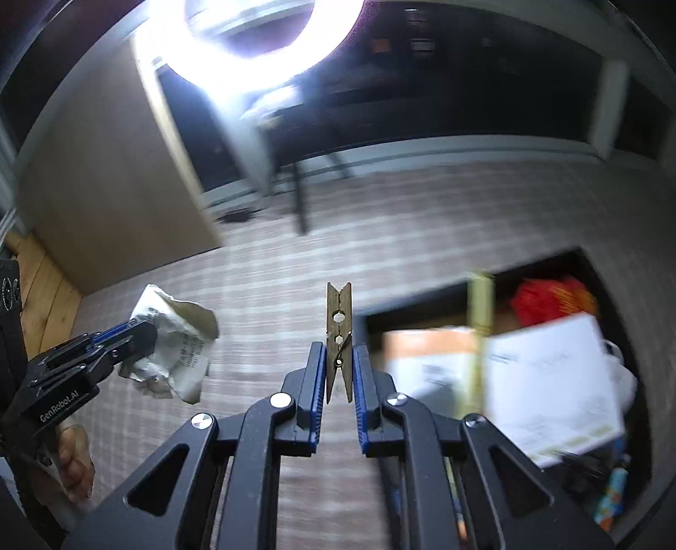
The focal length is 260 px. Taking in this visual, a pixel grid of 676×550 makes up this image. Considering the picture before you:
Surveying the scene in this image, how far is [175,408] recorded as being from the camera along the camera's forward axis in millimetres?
261

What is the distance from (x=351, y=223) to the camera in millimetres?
361

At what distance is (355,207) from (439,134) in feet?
0.793

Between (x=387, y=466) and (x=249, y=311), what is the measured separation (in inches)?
9.41

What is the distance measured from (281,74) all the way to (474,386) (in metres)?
0.396

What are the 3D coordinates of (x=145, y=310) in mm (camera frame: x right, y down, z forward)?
(-127, 18, 139)

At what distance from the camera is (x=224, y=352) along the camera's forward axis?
0.292m

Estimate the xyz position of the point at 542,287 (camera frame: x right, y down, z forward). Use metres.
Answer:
(0.213, 0.004, 0.208)

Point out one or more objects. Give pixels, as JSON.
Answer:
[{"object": "clothespin", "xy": [338, 321]}]

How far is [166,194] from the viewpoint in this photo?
1.105 feet

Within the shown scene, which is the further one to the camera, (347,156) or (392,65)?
(347,156)

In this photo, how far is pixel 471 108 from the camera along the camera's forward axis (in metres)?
0.358

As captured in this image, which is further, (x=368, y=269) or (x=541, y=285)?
(x=368, y=269)

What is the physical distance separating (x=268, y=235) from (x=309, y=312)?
0.153 m

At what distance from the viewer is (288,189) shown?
0.435m

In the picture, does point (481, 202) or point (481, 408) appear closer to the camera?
point (481, 408)

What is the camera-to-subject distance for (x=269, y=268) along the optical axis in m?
0.348

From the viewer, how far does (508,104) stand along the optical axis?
1.091 feet
